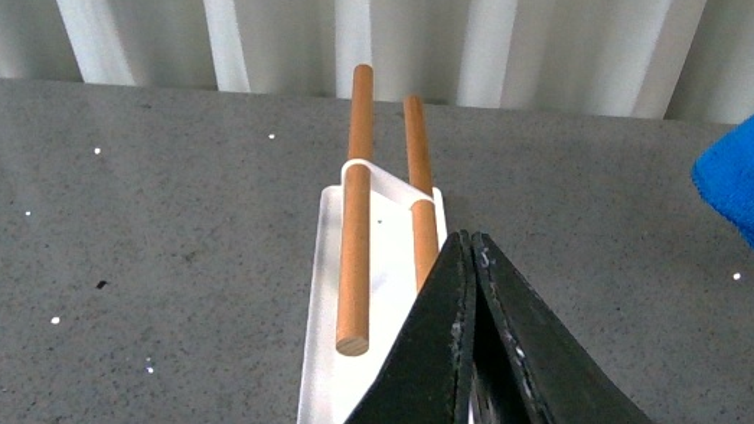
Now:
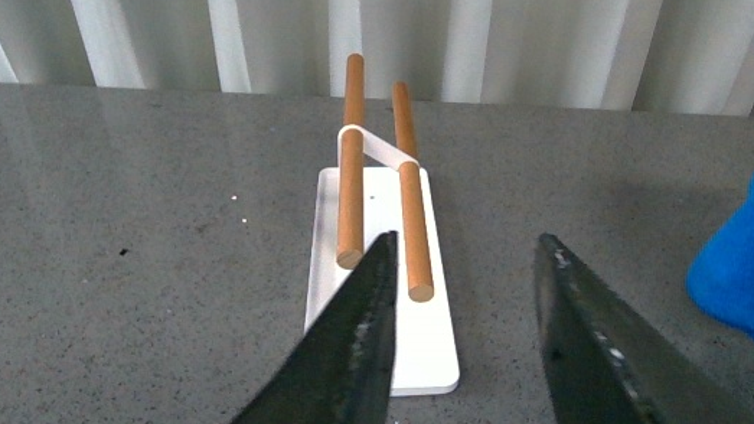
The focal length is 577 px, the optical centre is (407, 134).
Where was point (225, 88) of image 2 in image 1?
[222, 87]
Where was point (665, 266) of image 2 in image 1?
[708, 310]
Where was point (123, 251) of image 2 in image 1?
[101, 283]
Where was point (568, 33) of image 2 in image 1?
[599, 34]
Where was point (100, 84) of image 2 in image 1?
[87, 80]
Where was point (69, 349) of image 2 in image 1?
[33, 408]
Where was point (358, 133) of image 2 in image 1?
[364, 169]
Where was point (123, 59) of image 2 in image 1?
[111, 55]
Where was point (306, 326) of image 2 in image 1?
[303, 391]
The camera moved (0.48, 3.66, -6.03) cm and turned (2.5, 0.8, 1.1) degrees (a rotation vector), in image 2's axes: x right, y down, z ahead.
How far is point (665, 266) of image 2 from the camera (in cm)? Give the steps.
Same point in image 1: (708, 310)
Lens distortion: small
With the camera's turn undone = (708, 310) rotated by (-2.5, -0.8, -1.1) degrees = (706, 331)
Disparity in y = 331 − 266 = 65 px
Pixels from centre = 331 − 134 = 197 px
Depth = (focal length × move down − pixels from centre × move ahead) / disparity = (577 × 3.66 − 197 × (-6.03)) / 65 = (2111.82 − (-1187.91)) / 65 = 3299.73 / 65 = 50.8 cm
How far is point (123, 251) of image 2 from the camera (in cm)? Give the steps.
Same point in image 1: (101, 283)
Lens distortion: small
With the camera's turn undone = (101, 283) rotated by (-2.5, -0.8, -1.1) degrees = (90, 318)
Disparity in y = 318 − 251 = 67 px
Pixels from centre = 318 − 134 = 184 px
Depth = (focal length × move down − pixels from centre × move ahead) / disparity = (577 × 3.66 − 184 × (-6.03)) / 67 = (2111.82 − (-1109.52)) / 67 = 3221.34 / 67 = 48.1 cm
